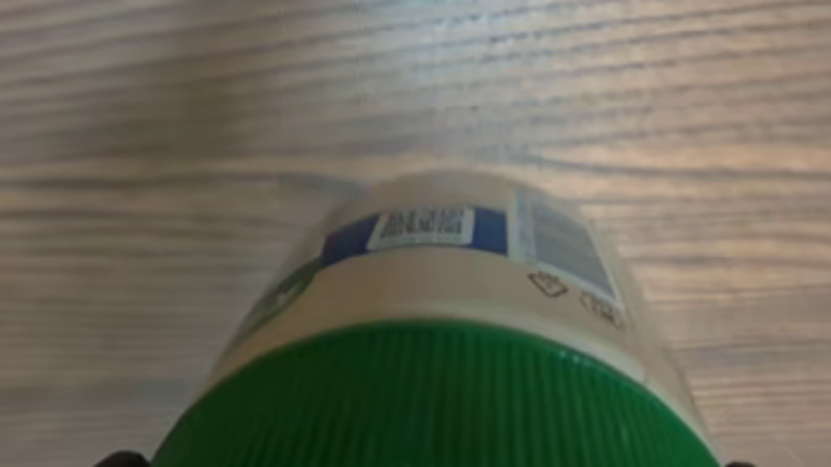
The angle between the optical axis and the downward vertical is 17°.
